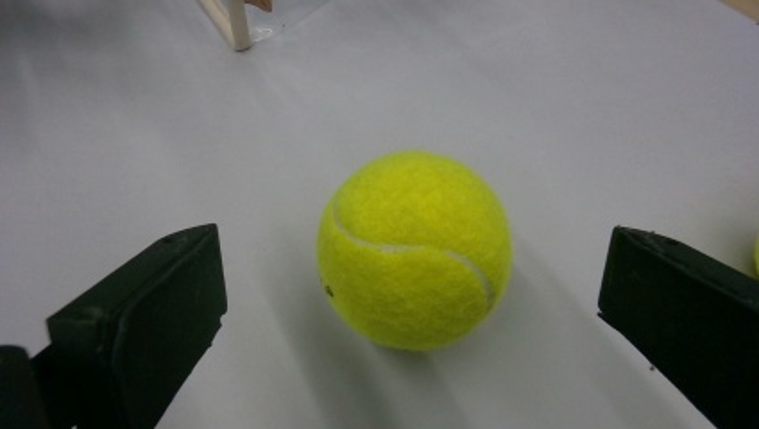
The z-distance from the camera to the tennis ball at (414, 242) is 10.6cm.
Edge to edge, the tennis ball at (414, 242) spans 6.1cm.
